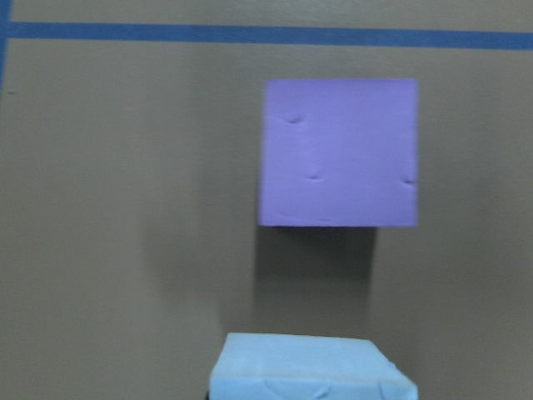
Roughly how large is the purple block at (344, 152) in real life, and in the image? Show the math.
Physical size ≈ 6.1 cm
Edge pixels: (262, 152), (415, 152)
Size in pixels = 415 − 262 = 153 px
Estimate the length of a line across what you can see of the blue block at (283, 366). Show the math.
Physical size ≈ 6.3 cm
Edge pixels: (215, 366), (395, 366)
Size in pixels = 395 − 215 = 180 px
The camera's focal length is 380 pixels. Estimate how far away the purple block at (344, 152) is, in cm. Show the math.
Distance = focal length × physical size / size in pixels = 380 × 6.1 / 153 = 15.2 cm
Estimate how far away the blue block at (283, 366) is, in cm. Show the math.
Distance = focal length × physical size / size in pixels = 380 × 6.3 / 180 = 13.3 cm
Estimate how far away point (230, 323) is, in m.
0.209
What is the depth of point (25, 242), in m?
0.217
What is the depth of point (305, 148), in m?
0.154
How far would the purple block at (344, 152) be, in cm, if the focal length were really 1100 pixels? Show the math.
Distance = focal length × physical size / size in pixels = 1100 × 6.1 / 153 = 43.9 cm
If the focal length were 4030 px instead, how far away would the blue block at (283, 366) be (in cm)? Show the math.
Distance = focal length × physical size / size in pixels = 4030 × 6.3 / 180 = 141.1 cm
